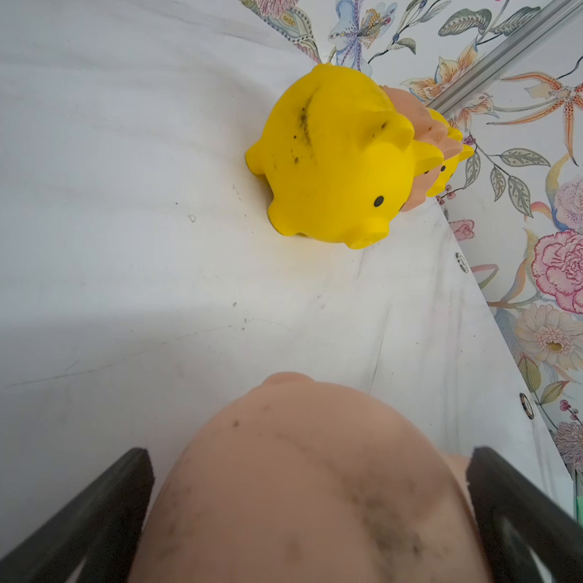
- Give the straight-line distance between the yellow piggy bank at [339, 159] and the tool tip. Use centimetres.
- About 15.3 cm
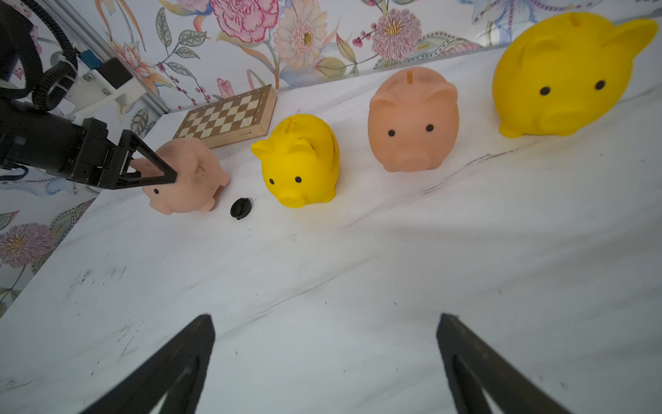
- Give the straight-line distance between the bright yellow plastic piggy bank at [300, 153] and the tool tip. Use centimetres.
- About 19.0 cm
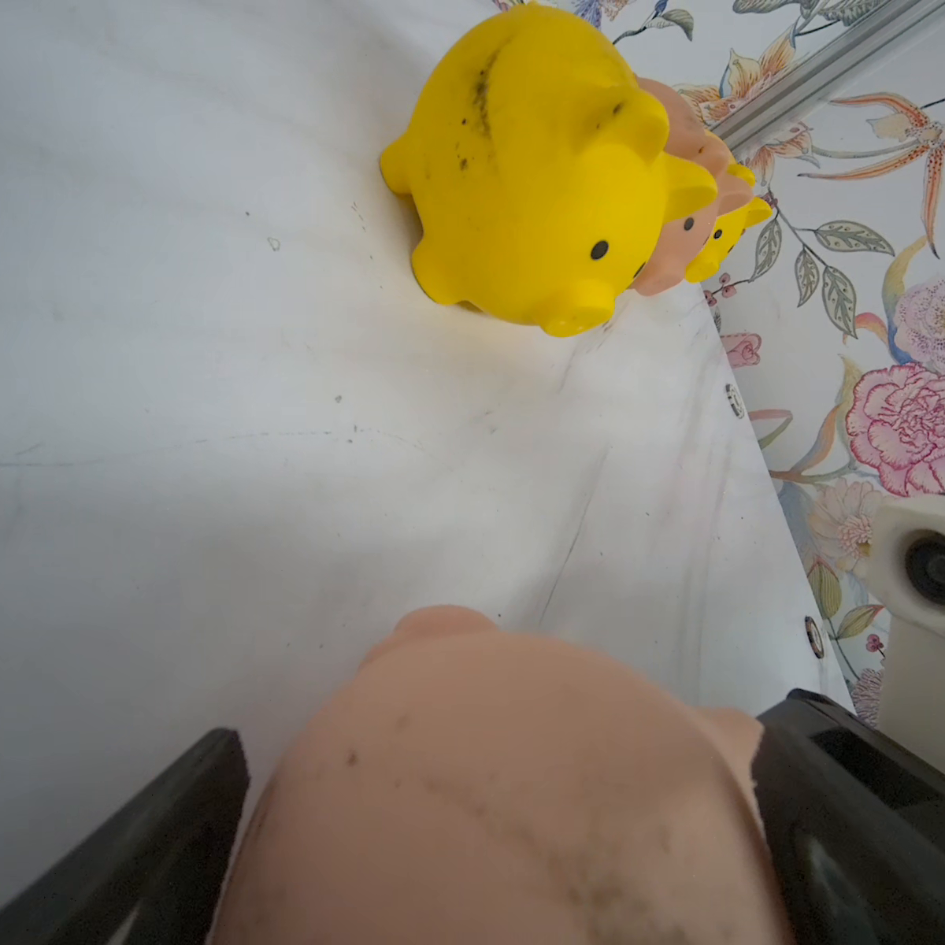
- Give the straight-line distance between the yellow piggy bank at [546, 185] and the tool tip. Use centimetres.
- About 16.2 cm
